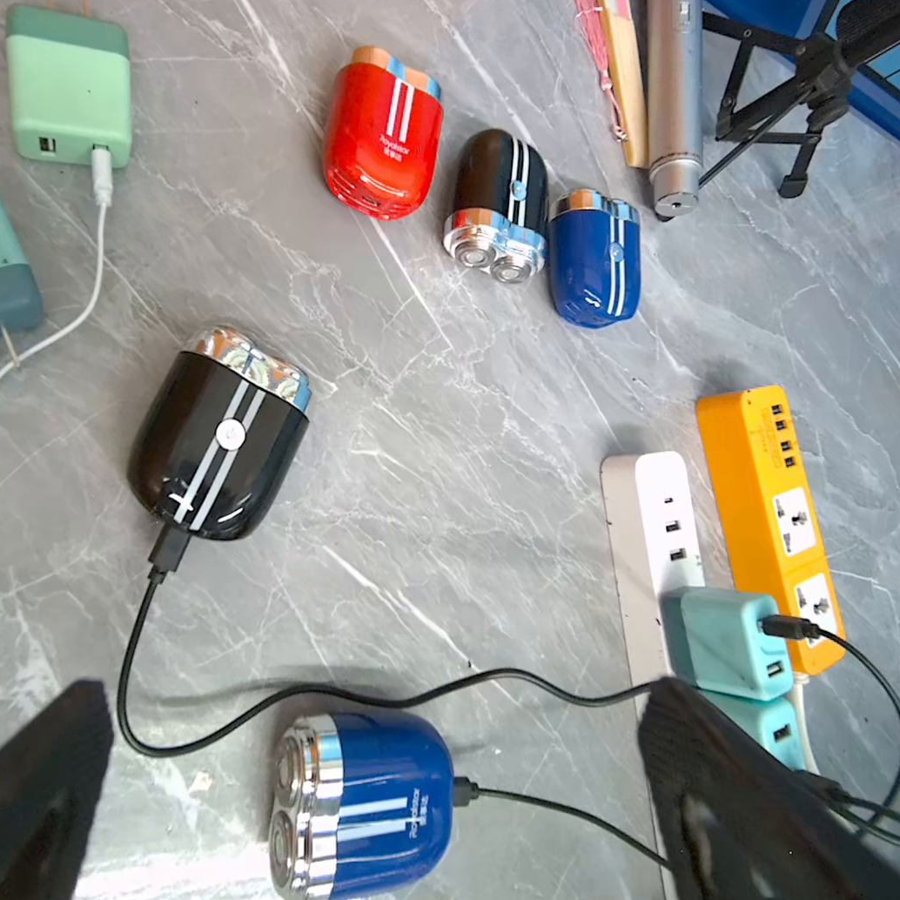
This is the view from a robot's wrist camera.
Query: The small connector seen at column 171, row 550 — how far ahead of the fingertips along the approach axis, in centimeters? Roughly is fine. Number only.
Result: 10
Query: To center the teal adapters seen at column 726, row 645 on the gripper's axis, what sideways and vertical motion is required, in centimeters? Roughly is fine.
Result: right by 16, then down by 14
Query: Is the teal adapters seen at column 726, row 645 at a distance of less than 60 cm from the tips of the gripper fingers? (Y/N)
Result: Y
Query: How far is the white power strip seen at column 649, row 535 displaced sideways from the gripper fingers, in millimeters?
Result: right by 142
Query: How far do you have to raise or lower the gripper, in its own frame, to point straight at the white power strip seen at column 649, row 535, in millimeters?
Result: down by 120
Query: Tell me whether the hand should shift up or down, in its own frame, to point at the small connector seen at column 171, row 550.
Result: down
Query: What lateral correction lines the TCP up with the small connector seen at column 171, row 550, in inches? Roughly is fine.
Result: left by 3
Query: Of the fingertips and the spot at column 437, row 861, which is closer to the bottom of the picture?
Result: the spot at column 437, row 861
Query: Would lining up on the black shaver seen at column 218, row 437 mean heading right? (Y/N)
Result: N
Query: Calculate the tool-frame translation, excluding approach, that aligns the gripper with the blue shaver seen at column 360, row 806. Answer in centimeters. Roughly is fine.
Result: left by 1, then down by 13
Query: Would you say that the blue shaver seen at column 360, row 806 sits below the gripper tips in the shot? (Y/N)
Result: Y
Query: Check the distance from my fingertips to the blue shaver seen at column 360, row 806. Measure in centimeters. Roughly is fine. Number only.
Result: 15
